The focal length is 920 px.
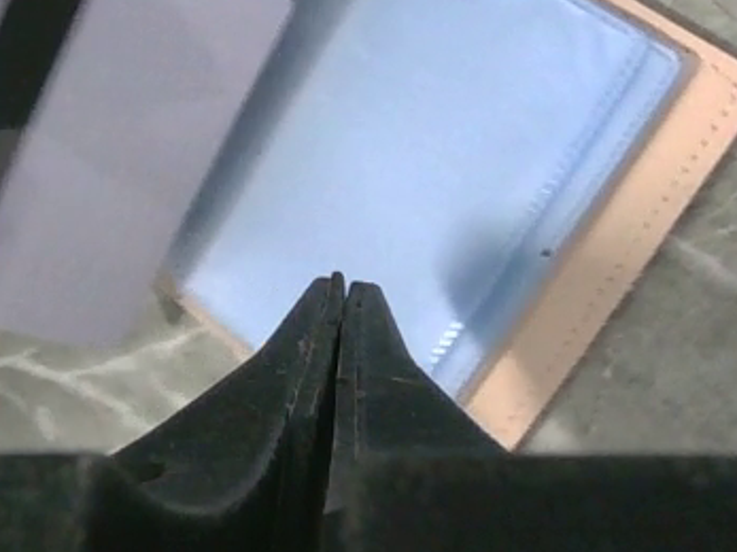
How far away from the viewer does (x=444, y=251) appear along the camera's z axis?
0.579 ft

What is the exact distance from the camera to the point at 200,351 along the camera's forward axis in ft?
0.688

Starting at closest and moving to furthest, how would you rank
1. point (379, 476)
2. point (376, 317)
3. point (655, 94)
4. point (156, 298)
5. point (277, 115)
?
point (379, 476) < point (376, 317) < point (655, 94) < point (277, 115) < point (156, 298)

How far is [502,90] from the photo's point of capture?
0.169 metres

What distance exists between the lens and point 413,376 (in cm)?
10.1

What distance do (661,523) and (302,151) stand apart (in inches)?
6.24

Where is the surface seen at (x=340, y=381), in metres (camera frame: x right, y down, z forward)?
(-0.003, 0.011, 0.101)

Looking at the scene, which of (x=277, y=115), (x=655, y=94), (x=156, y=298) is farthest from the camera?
(x=156, y=298)

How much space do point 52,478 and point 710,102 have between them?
0.150m

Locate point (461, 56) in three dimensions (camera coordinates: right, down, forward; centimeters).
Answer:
(1.8, -4.2, 17.1)

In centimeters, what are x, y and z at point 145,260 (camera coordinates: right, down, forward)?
(-4.6, -0.4, 19.2)

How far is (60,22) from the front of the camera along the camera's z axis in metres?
0.158

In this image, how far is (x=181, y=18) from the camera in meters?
0.168

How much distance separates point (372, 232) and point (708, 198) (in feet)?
0.207

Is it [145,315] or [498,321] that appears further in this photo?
[145,315]

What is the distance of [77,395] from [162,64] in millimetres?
92

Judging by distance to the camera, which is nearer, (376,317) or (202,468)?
(202,468)

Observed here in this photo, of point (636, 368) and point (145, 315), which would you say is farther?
point (145, 315)

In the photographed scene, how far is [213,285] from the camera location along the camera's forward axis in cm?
19.7

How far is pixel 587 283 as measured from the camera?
0.566ft

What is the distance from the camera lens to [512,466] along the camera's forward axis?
0.034 m

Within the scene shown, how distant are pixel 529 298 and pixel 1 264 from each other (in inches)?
3.99
